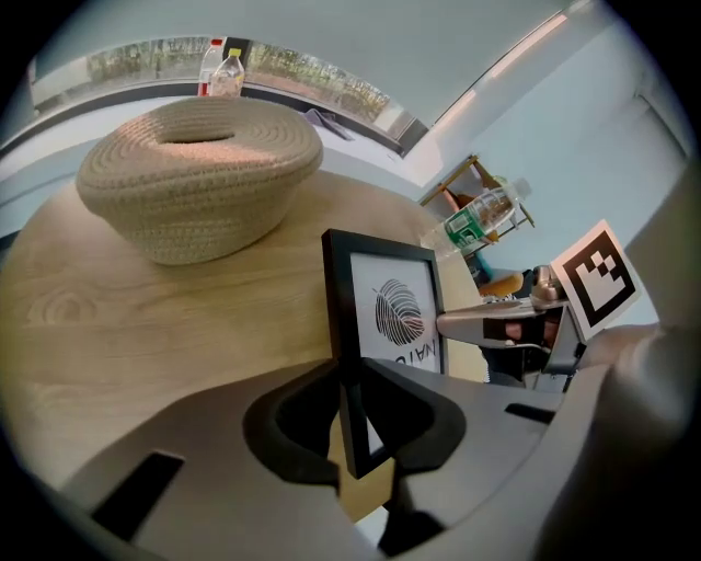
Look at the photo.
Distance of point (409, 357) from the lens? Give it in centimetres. 13.2 cm
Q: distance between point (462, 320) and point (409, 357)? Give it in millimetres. 61 mm
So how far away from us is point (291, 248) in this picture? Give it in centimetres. 18.5 cm
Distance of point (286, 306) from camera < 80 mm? no
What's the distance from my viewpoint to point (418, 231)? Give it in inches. 14.4 in
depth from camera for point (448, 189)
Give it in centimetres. 87.7 cm
